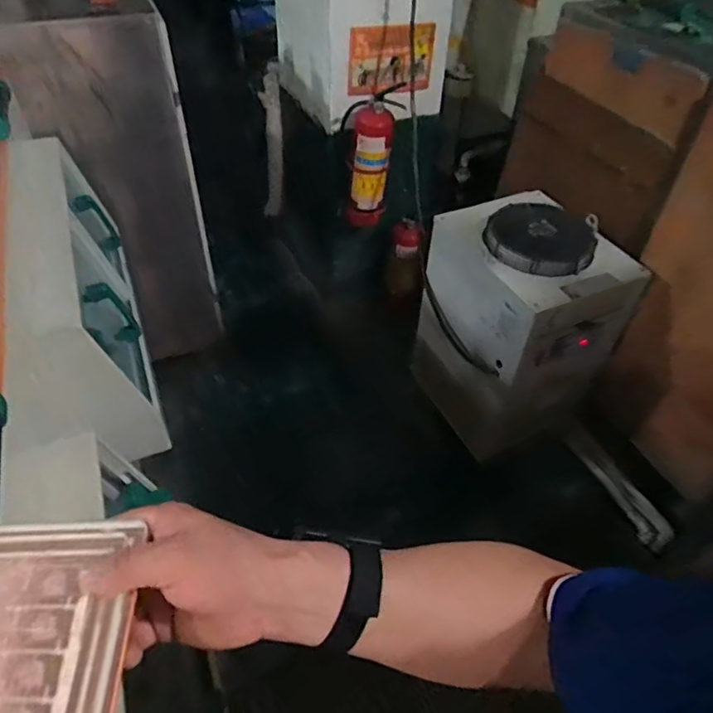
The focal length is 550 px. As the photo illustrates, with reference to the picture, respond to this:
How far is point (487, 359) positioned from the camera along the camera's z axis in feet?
5.375

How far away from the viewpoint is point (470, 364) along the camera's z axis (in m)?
1.709

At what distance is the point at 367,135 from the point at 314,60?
1.022 ft

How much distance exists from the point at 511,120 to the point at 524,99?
0.559ft

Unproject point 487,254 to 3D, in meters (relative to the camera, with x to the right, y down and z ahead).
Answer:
(0.360, -0.278, 1.511)

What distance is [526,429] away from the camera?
1825mm

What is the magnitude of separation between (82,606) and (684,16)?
1.596 metres

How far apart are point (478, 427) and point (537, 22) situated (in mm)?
1304

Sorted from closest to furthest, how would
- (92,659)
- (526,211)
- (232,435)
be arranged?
(92,659) → (526,211) → (232,435)

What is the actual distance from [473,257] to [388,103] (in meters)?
0.637

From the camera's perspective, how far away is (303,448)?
2.444m

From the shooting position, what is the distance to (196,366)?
208.6cm

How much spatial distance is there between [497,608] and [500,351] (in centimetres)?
123.7

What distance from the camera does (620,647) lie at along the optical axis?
1.269 ft

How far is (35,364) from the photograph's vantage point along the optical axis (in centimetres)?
78.0

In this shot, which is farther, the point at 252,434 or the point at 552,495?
the point at 252,434

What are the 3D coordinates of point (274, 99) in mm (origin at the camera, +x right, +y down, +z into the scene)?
(-353, -1099, 2366)

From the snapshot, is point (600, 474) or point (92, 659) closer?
point (92, 659)

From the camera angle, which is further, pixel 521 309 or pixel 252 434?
pixel 252 434

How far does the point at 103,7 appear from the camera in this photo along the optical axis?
1546 mm

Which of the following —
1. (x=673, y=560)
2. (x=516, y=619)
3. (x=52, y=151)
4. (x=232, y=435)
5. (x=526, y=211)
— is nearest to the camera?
(x=516, y=619)

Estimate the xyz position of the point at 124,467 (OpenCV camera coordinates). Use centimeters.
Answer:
(-33.5, 16.0, 79.9)

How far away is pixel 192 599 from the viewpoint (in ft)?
1.091
